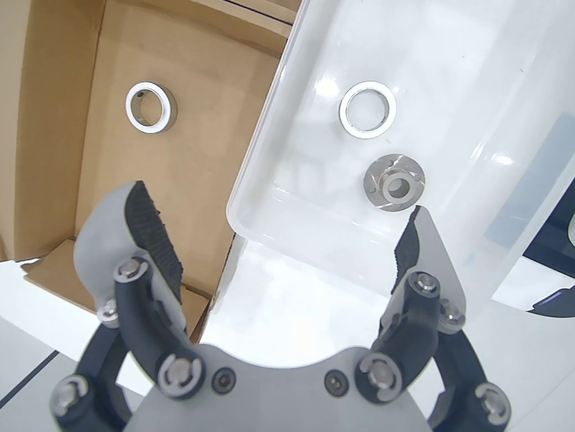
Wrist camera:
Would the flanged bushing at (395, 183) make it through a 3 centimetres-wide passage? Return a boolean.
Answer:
false
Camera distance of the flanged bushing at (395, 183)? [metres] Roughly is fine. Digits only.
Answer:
0.24
